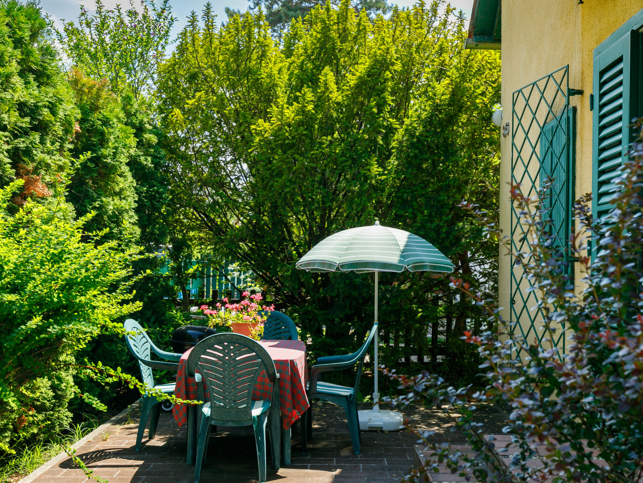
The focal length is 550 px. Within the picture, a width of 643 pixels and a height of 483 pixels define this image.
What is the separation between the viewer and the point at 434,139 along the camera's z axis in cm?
675

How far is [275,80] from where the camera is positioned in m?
7.53

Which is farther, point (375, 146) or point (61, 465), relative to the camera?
point (375, 146)

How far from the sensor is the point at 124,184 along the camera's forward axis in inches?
269

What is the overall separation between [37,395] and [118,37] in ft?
32.8

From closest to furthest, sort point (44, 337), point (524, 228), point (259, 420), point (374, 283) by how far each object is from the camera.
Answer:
point (44, 337) < point (259, 420) < point (524, 228) < point (374, 283)

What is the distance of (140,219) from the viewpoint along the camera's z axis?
7459 millimetres

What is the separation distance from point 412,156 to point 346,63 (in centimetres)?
187

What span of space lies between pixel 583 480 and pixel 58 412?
15.5 feet

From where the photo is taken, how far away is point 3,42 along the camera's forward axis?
491cm

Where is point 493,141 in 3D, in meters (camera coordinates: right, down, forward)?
(2.38, -1.38, 7.47)

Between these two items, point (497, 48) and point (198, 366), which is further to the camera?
point (497, 48)

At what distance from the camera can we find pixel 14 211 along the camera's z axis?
16.1 feet

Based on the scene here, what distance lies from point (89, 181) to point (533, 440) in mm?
5965

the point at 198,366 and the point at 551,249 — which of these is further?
the point at 198,366

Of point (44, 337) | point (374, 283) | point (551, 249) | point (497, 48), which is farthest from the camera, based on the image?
point (497, 48)

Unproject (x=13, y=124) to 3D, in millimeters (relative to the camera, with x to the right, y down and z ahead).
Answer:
(-2754, -1043, 4938)

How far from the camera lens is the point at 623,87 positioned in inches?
125

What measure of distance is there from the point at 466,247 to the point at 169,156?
4430 mm

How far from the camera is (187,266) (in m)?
8.15

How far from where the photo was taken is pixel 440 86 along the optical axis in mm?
6729

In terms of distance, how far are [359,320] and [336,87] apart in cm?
312

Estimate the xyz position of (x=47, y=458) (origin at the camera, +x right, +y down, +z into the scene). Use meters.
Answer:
(-2.30, 1.81, 4.62)
